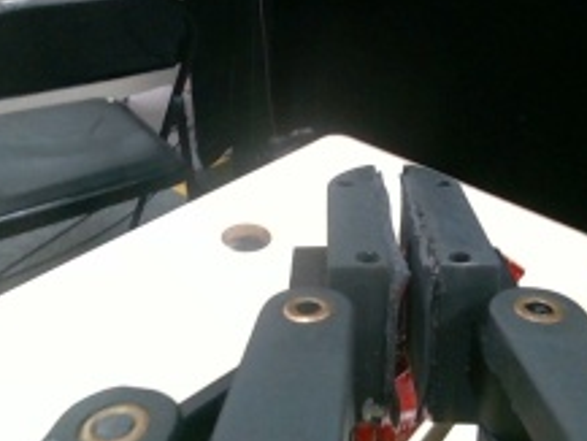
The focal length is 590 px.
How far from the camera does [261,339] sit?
0.07m

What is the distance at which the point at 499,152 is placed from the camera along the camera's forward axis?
1233 mm

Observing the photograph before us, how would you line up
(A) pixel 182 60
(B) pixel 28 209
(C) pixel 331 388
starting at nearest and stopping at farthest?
(C) pixel 331 388
(B) pixel 28 209
(A) pixel 182 60

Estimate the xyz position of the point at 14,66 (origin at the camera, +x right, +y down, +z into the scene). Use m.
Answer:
(-0.431, -0.240, 0.924)

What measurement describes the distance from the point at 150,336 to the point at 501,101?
37.54 inches

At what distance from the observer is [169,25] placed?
1.06 meters

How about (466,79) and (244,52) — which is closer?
(466,79)

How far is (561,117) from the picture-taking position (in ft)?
3.60

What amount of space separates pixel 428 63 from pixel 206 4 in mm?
666

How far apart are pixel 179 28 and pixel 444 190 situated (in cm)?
107.0

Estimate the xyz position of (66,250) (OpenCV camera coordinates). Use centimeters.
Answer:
(-60.6, 7.7, 162.9)

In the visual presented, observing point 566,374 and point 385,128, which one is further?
point 385,128

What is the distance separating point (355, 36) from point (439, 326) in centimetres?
140.8

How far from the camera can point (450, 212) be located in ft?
0.30

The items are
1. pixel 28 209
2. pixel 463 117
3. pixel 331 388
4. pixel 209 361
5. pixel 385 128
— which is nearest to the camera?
pixel 331 388

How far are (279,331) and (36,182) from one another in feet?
3.67

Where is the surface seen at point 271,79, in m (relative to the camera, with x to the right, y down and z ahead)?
(-0.060, -0.410, 1.691)

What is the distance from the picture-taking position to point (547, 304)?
0.237 ft

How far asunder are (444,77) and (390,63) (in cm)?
15.3

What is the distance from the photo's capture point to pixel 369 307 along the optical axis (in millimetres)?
81

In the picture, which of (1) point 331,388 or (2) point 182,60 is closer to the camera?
(1) point 331,388

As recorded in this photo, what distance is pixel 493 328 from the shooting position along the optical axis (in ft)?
0.23

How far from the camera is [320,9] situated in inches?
57.14
